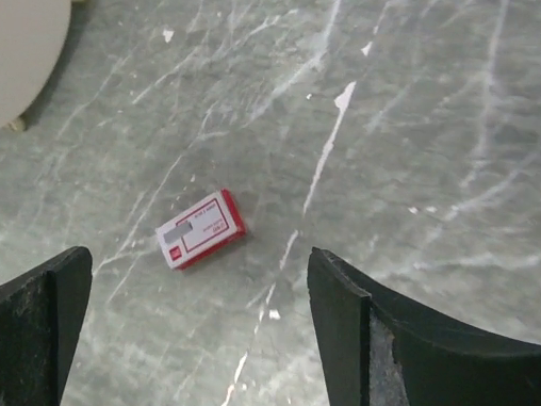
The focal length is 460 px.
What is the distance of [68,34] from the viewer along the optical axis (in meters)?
0.465

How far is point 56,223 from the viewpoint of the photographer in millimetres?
446

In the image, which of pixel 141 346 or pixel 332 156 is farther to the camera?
pixel 141 346

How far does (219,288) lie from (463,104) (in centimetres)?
21.5

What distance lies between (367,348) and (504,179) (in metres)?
0.236

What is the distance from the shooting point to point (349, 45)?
340mm

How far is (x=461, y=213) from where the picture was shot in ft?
0.989

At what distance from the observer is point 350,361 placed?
105 mm

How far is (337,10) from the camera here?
1.136ft

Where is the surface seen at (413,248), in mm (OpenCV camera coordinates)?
(91, 29, 310)

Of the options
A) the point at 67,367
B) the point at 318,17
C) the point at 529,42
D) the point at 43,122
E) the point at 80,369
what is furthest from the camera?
the point at 43,122

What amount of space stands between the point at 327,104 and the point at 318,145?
0.030 m

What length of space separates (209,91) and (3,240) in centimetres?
29.2

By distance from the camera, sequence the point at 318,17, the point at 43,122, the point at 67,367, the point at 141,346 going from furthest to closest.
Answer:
the point at 43,122
the point at 141,346
the point at 318,17
the point at 67,367

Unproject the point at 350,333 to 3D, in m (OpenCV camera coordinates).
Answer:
(0.017, 0.029, 0.105)

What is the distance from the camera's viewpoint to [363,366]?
9.7 cm

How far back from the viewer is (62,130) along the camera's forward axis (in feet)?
1.490

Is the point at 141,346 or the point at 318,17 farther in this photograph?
the point at 141,346

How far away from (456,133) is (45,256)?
1.271 ft

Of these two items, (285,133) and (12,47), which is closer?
(285,133)

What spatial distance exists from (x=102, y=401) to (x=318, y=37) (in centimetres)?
35.8

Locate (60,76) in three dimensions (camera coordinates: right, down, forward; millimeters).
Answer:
(-222, -134, 464)

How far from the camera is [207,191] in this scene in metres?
0.378
